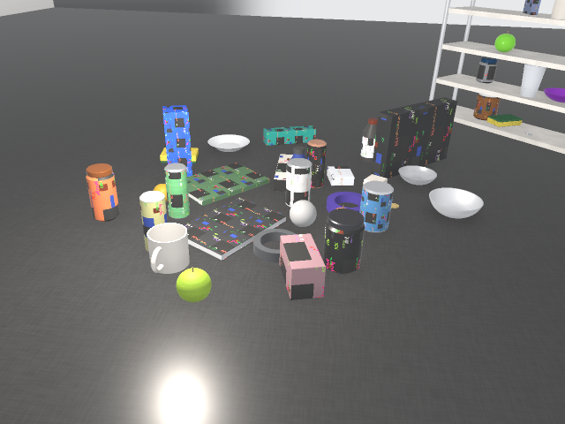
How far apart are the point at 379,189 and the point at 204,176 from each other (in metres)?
0.539

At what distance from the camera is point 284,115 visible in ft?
6.641

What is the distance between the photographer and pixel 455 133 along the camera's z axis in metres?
1.868

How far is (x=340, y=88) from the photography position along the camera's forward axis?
2.463 metres

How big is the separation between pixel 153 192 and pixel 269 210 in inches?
12.40

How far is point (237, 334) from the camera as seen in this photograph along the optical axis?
84.7cm

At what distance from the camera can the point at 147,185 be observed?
137.5cm

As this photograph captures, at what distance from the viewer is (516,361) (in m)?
0.807

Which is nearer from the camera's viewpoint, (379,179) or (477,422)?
(477,422)

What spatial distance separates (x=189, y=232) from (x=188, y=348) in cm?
36.2

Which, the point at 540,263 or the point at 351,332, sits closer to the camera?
the point at 351,332

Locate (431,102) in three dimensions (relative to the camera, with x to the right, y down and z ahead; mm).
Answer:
(471, -348, 1517)

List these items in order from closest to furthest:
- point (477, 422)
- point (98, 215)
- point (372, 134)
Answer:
1. point (477, 422)
2. point (98, 215)
3. point (372, 134)

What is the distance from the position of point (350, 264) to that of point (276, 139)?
79.9cm

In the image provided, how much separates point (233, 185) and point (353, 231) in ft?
1.623

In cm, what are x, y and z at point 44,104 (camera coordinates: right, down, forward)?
(-102.5, -46.2, 206.5)

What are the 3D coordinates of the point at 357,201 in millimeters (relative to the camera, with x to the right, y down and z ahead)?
(205, -28, 1299)

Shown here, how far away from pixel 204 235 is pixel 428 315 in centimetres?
52.1

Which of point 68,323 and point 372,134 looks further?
point 372,134

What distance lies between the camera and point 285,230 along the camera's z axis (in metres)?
1.123

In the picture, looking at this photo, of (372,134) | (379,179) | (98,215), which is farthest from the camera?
(372,134)

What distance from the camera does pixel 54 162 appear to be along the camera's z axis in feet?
4.955

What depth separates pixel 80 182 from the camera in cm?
138.3
